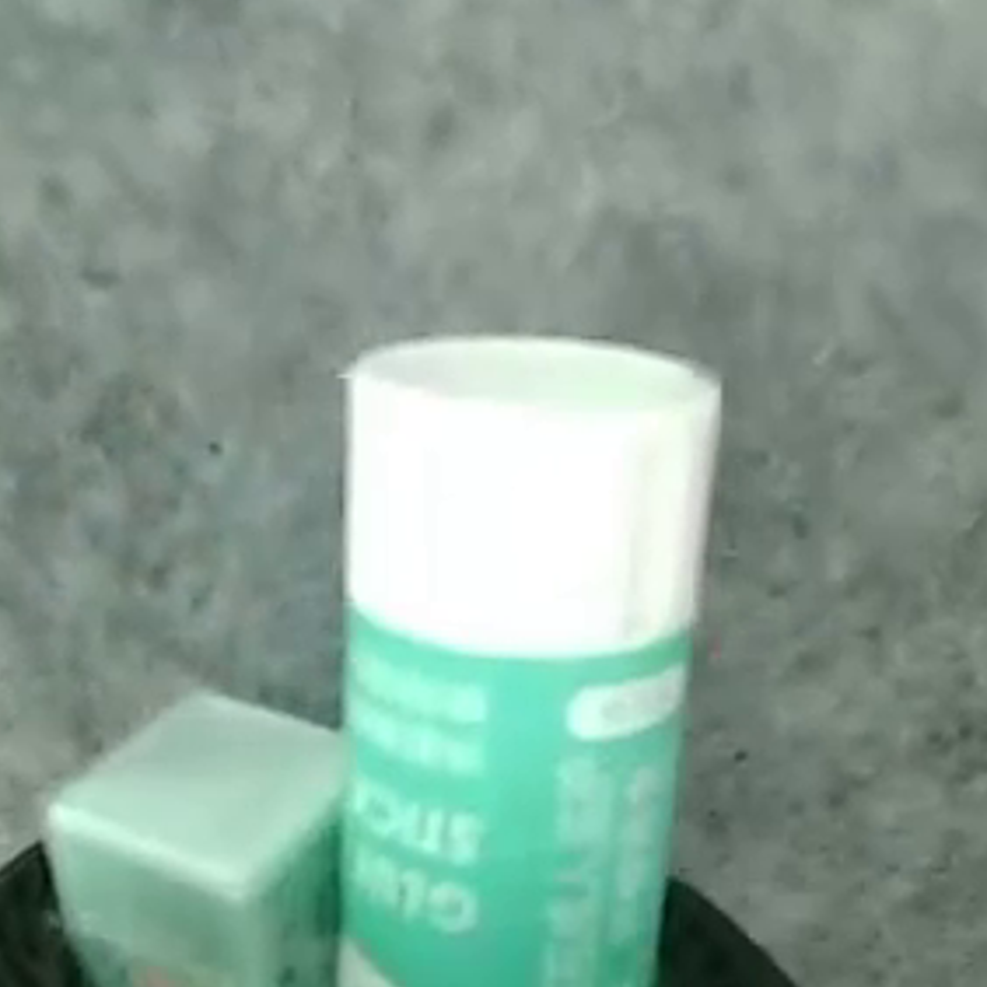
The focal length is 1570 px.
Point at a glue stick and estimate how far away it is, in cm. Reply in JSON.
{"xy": [526, 523], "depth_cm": 7.6}
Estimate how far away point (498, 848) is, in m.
0.09
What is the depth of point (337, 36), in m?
0.11
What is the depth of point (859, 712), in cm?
13.3
